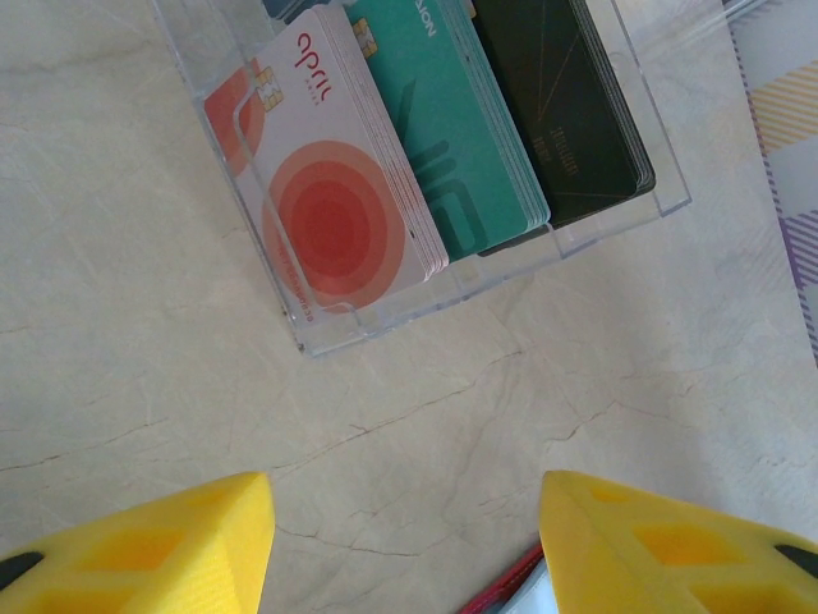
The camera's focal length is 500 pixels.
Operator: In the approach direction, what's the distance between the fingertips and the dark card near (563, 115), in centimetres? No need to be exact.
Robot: About 9 cm
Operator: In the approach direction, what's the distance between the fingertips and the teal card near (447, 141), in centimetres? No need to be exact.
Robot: About 9 cm
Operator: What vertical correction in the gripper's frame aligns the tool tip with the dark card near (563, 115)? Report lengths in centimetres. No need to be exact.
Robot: Up by 6 cm
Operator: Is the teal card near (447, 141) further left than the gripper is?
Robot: No
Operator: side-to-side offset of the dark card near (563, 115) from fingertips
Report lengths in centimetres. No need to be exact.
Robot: Right by 5 cm
